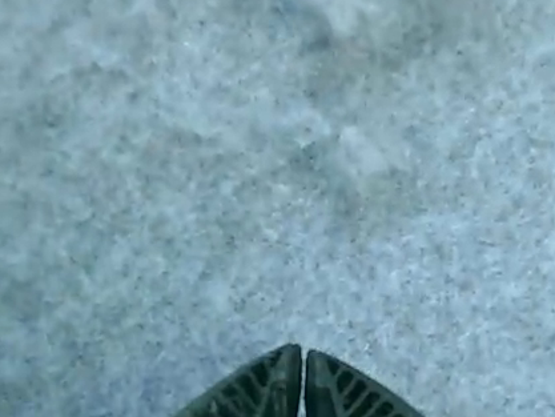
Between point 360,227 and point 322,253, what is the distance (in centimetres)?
1.1

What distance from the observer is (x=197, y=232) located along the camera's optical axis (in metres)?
0.150

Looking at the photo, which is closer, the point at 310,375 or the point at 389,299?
the point at 310,375

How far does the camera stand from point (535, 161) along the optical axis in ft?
0.463

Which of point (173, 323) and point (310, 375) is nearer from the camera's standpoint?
point (310, 375)

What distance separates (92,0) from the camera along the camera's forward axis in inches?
6.68

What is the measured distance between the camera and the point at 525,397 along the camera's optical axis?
0.422ft

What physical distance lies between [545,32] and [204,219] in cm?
9.7

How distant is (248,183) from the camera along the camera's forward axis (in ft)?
0.496

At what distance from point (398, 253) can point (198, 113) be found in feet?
0.202

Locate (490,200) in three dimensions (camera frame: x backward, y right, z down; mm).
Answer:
(-141, 51, -2)

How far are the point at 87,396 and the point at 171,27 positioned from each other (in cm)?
9.4

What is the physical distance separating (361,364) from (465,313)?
0.027m

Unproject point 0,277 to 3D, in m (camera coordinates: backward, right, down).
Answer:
(-0.155, -0.067, 0.017)

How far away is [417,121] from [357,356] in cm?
5.9

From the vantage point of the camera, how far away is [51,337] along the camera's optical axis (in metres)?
0.150

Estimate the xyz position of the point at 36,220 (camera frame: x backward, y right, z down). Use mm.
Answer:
(-157, -59, 3)

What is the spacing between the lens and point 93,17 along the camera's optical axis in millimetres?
168

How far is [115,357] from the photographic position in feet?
0.479

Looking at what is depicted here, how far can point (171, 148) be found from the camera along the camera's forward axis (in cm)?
15.6
